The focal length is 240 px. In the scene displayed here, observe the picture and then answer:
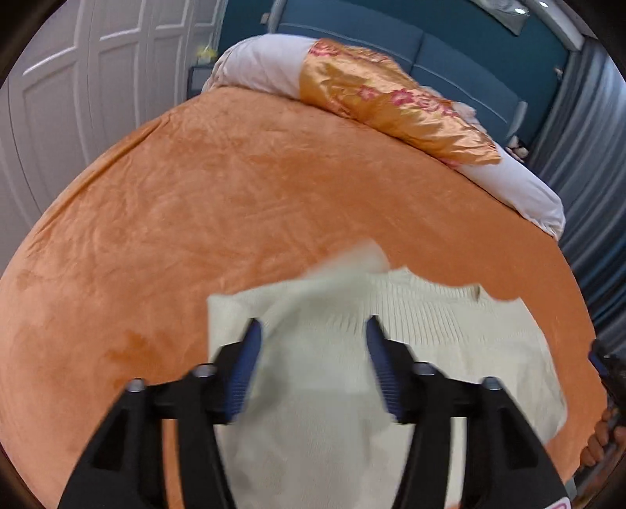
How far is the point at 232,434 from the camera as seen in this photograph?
142 millimetres

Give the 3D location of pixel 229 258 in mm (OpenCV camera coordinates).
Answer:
(-93, -6, 257)

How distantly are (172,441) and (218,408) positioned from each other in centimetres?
14.4

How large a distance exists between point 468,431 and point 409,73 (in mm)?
1768

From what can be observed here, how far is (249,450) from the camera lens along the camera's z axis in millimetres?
138

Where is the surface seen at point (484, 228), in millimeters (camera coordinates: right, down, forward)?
(427, -91, 497)

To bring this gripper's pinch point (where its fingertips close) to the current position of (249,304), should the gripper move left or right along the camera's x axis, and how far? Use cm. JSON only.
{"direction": "left", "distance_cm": 6.1}

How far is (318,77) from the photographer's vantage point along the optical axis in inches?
24.15

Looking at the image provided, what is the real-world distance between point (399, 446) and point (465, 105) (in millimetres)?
1592

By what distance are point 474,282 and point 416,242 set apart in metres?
0.129

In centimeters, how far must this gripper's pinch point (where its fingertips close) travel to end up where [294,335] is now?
9.3

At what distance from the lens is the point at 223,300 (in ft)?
0.732

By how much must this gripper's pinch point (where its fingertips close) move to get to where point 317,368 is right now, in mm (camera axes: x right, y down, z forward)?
(4, 57, 70)

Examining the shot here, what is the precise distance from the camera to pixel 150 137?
14.26 inches

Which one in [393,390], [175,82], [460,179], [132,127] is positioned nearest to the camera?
[393,390]

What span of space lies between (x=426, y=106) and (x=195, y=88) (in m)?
1.486

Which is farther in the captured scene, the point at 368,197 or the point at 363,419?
the point at 368,197

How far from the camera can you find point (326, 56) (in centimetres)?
57.5

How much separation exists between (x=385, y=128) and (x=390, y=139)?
0.169 ft

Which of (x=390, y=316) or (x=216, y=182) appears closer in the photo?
(x=390, y=316)

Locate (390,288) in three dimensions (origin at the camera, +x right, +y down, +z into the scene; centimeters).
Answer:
(9.2, 2.9, 28.2)

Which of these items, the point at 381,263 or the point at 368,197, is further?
the point at 368,197

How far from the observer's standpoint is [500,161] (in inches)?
24.63

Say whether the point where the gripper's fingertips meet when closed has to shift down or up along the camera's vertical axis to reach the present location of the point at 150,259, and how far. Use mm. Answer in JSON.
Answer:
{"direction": "up", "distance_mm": 40}

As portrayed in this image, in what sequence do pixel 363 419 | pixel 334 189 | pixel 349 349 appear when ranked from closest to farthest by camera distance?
pixel 363 419 < pixel 349 349 < pixel 334 189

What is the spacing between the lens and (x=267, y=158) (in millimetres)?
406

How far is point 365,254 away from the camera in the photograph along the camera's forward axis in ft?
1.042
